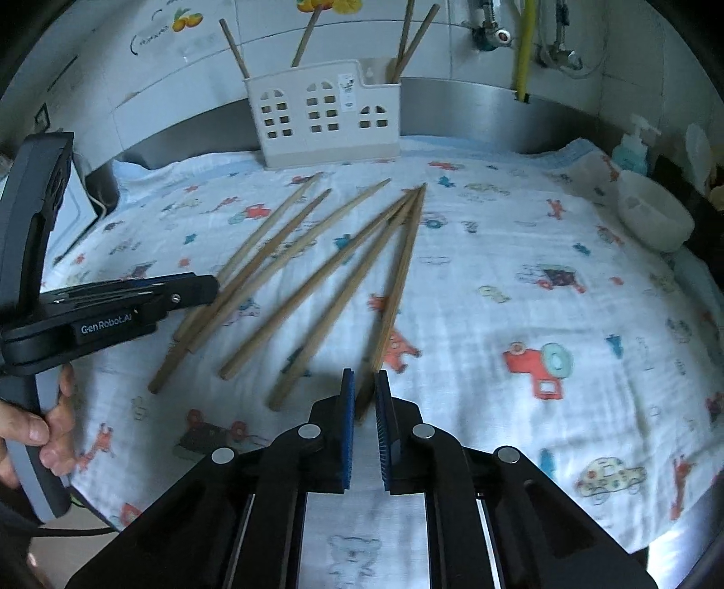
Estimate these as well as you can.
Measured point to point, the point at column 143, row 223 and the steel backsplash at column 498, row 123 are 0.579 meters apart.
The distance from the camera to the point at column 234, row 370 is 0.141 meters.
The steel backsplash at column 498, row 123 has a depth from the camera of 0.345 meters.
Taking depth into account, the point at column 297, row 409 and the holder at column 324, row 113 are 0.326 meters apart.
The difference in camera distance, the holder at column 324, row 113 minus the point at column 581, row 272, is 0.111 meters.
The point at column 221, row 260 lies at roughly 0.210 meters from the camera.
